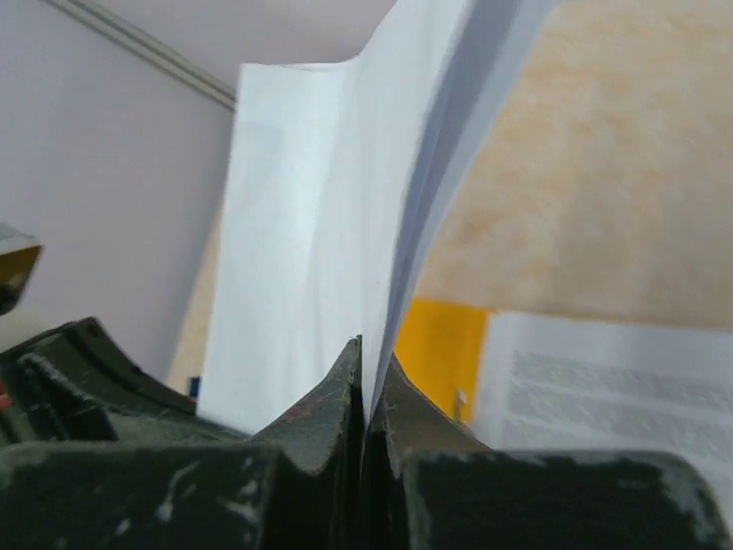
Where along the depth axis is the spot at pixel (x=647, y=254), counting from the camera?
About 0.379 metres from the camera.

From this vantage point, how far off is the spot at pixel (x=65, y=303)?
Maybe 0.789 metres.

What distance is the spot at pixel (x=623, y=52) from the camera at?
The camera is 0.444 metres from the spot at pixel (x=623, y=52).

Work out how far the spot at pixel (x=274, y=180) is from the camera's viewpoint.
The spot at pixel (x=274, y=180) sits about 0.236 metres away.

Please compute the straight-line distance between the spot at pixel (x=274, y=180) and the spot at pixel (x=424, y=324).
Best guess: 0.306 metres.

